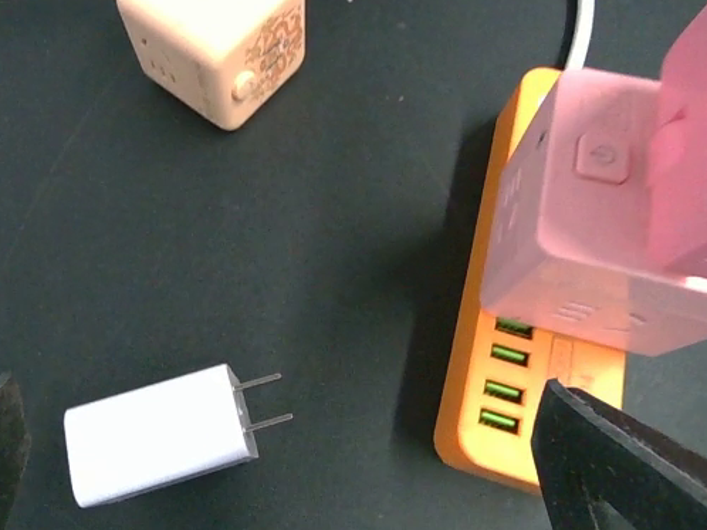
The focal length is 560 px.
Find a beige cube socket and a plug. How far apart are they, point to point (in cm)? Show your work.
Beige cube socket: at (212, 10), depth ≈ 21.3 cm
Plug: at (161, 434), depth ≈ 16.2 cm
Offset across the image ≈ 14.3 cm
Depth offset = 21.3 − 16.2 = 5.1 cm
Straight-line distance = √(offset across the image² + depth offset²) = √(14.3² + 5.1²) = 15.2 cm
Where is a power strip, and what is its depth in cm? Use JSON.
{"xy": [501, 365], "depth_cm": 18.2}
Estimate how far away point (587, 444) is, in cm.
7.9
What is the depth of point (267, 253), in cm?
23.4
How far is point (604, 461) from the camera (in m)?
0.07
